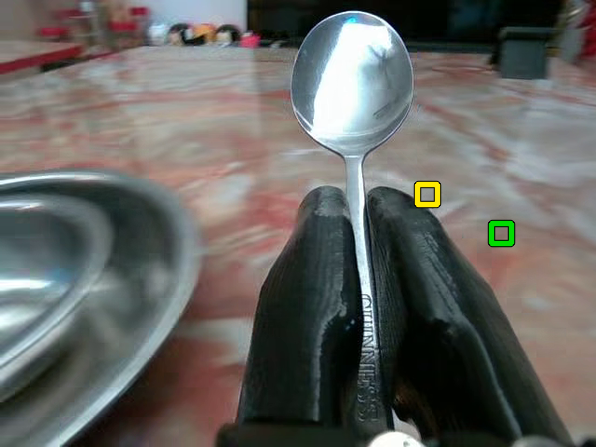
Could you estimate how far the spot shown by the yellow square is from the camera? 0.271 metres
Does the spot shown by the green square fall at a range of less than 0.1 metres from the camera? no
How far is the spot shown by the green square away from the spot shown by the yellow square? 0.060 metres
